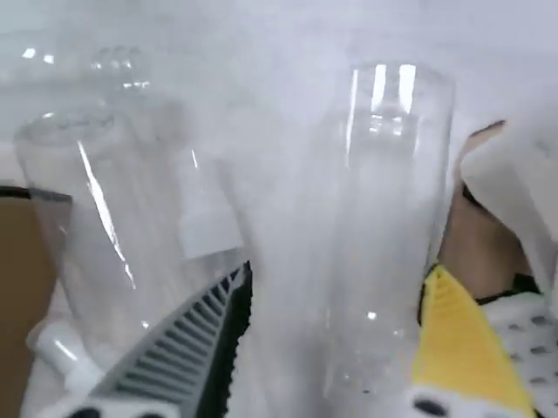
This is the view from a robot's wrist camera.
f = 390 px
Prompt: Along the viewing direction, how far away is the held bottle at (384, 200)?
Response: roughly 17.2 cm

Prompt: depth of pixel (457, 378)
Response: roughly 8.4 cm

Prompt: How far back from the lens is pixel (84, 344)?
Response: roughly 18.1 cm

Prompt: Quick sanity check: pixel (180, 403) more than 5 cm out from the camera? (yes/no)
Response: yes

